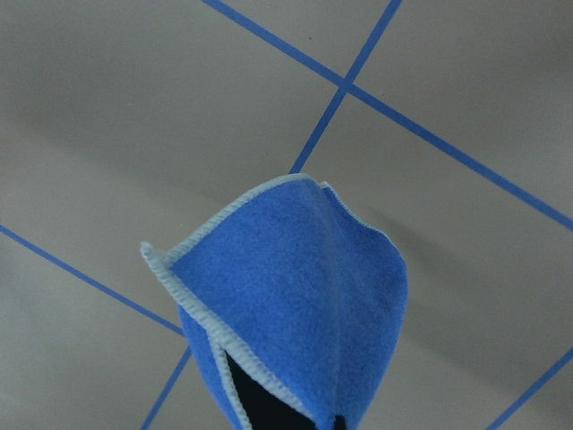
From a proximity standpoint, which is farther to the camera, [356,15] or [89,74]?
[89,74]

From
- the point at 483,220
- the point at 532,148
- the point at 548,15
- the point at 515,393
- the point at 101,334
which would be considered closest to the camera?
the point at 548,15

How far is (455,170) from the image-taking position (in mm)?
451

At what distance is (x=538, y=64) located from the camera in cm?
40.6

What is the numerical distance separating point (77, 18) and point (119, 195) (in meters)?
0.207

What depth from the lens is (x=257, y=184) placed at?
1.614ft

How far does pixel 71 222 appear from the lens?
0.550m

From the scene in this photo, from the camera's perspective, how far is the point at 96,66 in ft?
1.567

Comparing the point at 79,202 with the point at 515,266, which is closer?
the point at 515,266

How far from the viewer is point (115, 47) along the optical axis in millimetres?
467

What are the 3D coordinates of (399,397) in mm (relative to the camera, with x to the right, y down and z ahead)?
(151, 246, 556)

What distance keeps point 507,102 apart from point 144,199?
0.427m

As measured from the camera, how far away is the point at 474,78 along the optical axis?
0.419m

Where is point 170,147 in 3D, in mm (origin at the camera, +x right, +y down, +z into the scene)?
(-140, -79, 495)

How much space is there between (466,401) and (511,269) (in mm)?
195

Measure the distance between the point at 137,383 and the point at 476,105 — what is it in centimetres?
59.3

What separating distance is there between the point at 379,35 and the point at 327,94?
77 mm

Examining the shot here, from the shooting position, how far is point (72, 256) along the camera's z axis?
56.7cm

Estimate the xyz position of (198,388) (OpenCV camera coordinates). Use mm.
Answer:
(-131, 256, 606)

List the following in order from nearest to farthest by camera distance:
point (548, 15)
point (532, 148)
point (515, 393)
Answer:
point (548, 15) < point (532, 148) < point (515, 393)

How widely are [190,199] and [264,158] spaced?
11.0cm

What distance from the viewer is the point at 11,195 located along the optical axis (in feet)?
1.808
